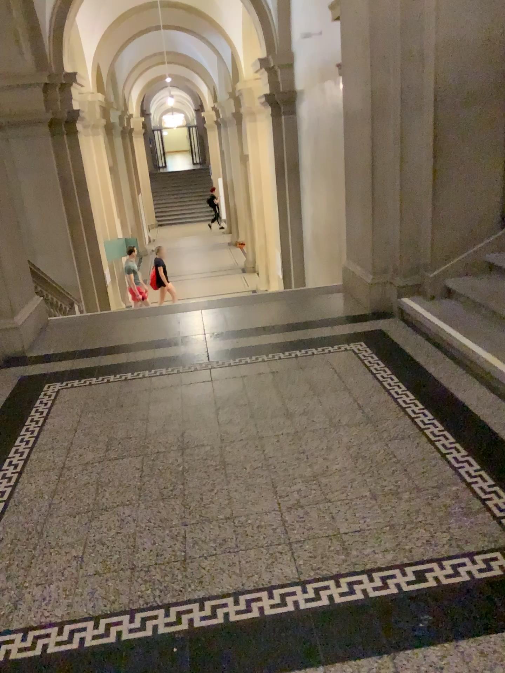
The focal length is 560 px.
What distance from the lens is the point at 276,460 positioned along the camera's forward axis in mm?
2709

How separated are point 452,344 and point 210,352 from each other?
5.54 ft

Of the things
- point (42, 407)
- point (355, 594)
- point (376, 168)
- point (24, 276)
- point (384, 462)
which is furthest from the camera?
point (24, 276)

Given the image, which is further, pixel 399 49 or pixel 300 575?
pixel 399 49

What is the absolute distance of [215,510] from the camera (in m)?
2.38

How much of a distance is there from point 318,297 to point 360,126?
1.42 metres

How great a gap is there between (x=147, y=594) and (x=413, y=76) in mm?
3704

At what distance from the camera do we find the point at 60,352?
14.4 ft

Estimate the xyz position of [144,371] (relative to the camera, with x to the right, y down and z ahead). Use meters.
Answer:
(-0.75, 0.29, 3.93)

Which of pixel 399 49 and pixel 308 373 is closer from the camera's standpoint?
pixel 308 373

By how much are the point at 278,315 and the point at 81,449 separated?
2136mm

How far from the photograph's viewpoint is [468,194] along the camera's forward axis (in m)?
4.14

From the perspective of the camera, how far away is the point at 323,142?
5.00 m

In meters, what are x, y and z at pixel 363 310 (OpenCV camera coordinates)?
(0.92, -0.16, 4.59)

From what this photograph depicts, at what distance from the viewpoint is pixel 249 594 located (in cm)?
193

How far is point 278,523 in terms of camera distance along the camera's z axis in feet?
7.43

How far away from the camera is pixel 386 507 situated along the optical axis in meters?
2.29

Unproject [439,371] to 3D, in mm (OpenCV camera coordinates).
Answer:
(1163, 257, 3463)

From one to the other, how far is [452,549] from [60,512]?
63.9 inches

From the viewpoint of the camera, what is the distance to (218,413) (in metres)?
3.23

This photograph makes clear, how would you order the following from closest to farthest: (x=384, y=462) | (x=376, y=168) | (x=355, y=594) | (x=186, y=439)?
(x=355, y=594)
(x=384, y=462)
(x=186, y=439)
(x=376, y=168)

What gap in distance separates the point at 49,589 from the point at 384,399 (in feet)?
6.41

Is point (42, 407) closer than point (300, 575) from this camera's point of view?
No
